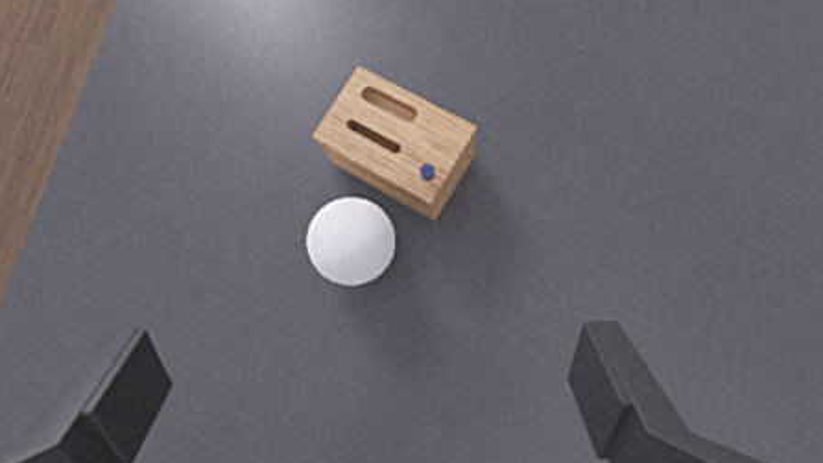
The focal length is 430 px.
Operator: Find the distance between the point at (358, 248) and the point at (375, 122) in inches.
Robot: Roughly 3.3 inches
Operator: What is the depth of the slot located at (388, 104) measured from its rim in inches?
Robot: Roughly 0.4 inches
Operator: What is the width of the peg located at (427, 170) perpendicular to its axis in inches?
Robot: Roughly 0.4 inches
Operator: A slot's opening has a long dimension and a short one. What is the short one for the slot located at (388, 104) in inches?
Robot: Roughly 0.5 inches
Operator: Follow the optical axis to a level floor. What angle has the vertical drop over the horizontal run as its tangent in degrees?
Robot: Roughly 78°
